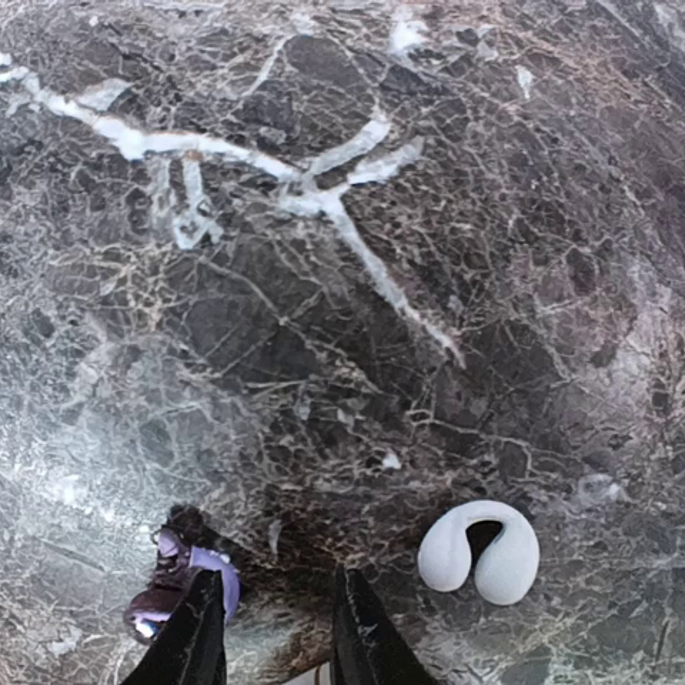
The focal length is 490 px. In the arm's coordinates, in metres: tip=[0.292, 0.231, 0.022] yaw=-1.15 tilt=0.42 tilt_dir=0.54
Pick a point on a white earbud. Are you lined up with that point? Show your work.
White earbud: at (507, 567)
Where the gripper would land: (280, 566)
Error right in the picture ≈ 0.050 m
Error up in the picture ≈ 0.003 m
Picture right, in the arm's axes = (cos(yaw), sin(yaw)) = (cos(-1.15), sin(-1.15)) = (0.408, -0.913)
Picture up, in the arm's axes = (-sin(yaw), cos(yaw)) = (0.913, 0.408)
Move = error right * picture right + error up * picture up = 0.050 * (0.408, -0.913) + 0.003 * (0.913, 0.408) = (0.023, -0.044) m
Goal = tip + move = (0.292, 0.231) + (0.023, -0.044) = (0.315, 0.187) m
Distance to move = sqrt(0.023^2 + (-0.044)^2) = 0.050 m
Lined up (within 0.02 m)? 0.050 >= 0.02, so no
